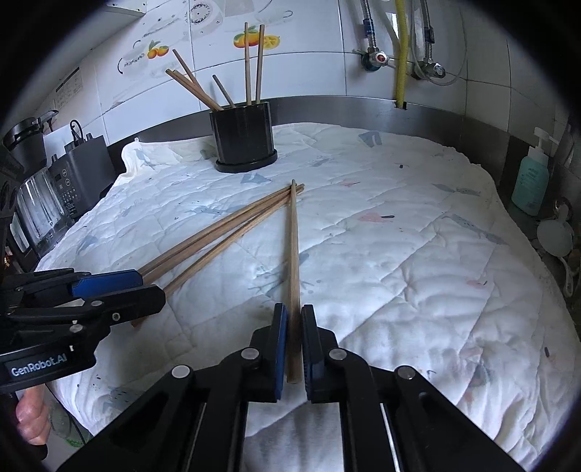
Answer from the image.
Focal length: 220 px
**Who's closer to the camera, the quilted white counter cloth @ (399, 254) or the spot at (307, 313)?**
the spot at (307, 313)

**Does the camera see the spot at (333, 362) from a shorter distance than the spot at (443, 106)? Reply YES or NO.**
YES

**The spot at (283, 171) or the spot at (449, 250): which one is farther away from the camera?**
the spot at (283, 171)

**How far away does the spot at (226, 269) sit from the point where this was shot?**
16.9 centimetres

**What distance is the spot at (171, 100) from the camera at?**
39.1 centimetres

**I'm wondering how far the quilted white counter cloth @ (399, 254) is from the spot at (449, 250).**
5.4 centimetres

